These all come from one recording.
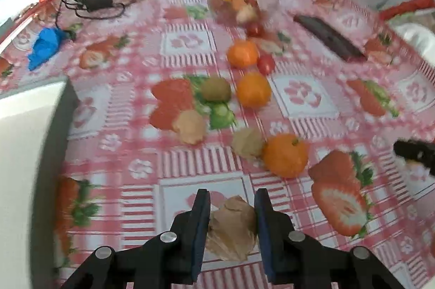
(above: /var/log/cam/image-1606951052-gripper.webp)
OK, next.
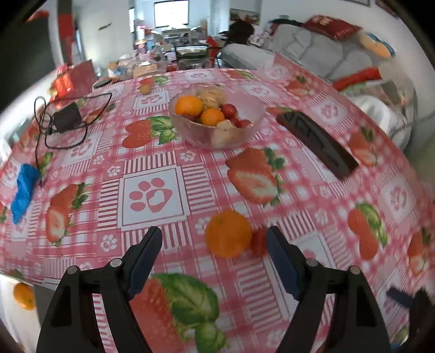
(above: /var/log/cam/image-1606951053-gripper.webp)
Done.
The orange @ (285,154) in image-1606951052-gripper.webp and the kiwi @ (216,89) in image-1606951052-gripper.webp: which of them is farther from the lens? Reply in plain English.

Looks like the kiwi.

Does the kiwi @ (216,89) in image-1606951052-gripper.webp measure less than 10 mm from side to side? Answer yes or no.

no

